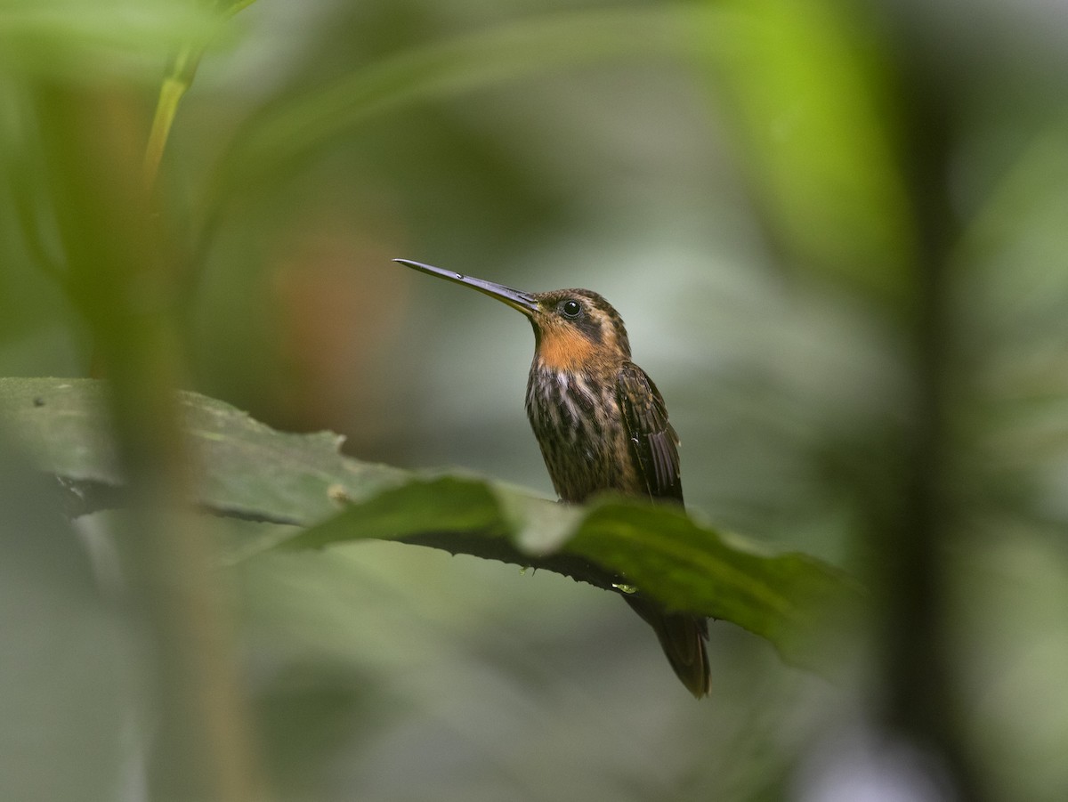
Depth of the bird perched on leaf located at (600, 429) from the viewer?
32.9 cm
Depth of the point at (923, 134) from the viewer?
24.8 cm
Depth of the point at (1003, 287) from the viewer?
27.1 cm
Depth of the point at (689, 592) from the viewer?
18.9 cm
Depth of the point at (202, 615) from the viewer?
15.6 cm
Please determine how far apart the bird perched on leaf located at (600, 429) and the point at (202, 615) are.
17.8 cm
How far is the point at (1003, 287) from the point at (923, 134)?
3.5 cm
